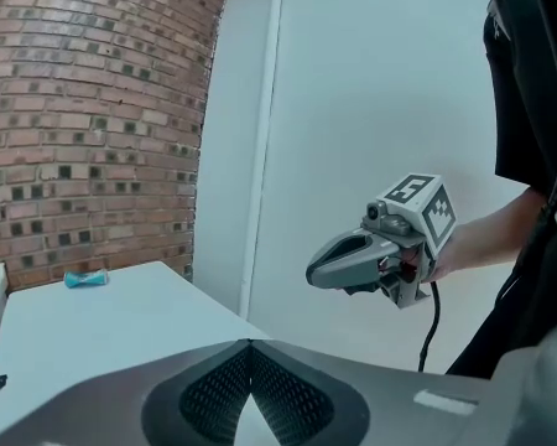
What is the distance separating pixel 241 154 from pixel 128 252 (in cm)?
62.7

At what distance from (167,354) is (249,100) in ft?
2.81

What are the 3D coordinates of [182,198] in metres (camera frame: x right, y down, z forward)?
(-0.454, -0.126, 0.827)

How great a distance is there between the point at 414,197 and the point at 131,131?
87.5 centimetres

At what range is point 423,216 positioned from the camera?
0.18 meters

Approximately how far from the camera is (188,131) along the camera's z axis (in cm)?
78.8

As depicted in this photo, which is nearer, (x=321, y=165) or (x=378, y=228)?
(x=378, y=228)

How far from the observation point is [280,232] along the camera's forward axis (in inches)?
24.78

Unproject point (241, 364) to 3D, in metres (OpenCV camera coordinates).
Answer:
(-0.018, 0.077, 0.082)

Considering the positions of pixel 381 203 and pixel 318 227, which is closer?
pixel 381 203

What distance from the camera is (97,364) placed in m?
0.19

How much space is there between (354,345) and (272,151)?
0.68 m

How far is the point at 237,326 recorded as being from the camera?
0.42 meters

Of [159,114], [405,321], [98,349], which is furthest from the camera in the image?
[159,114]

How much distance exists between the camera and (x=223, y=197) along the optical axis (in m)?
0.77

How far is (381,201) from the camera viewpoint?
0.24 m

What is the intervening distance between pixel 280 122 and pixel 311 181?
24.2cm

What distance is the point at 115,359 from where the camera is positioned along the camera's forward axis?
0.717 ft

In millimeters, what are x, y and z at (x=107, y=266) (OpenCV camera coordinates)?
(-693, 159, 558)

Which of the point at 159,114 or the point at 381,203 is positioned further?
the point at 159,114

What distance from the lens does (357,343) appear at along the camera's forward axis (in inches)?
18.92

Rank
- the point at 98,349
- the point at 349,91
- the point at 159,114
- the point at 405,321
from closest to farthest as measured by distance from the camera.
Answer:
the point at 98,349 < the point at 405,321 < the point at 349,91 < the point at 159,114

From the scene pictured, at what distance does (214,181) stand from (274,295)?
547mm
